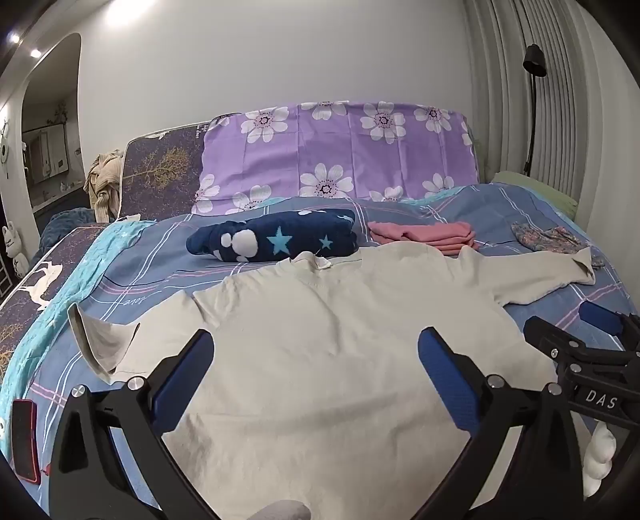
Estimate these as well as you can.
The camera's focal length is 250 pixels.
Q: does the spot at pixel (448, 397) sit further than 4 centimeters away from the lens
(a) Yes (b) No
A: a
Q: Tell me the distance from the camera to the spot at pixel (303, 407).
(a) 20.9 centimeters (b) 11.0 centimeters
A: a
Q: From this vantage point, how far off is the spot at pixel (209, 151)?
(a) 103.6 centimeters (b) 54.5 centimeters
A: a
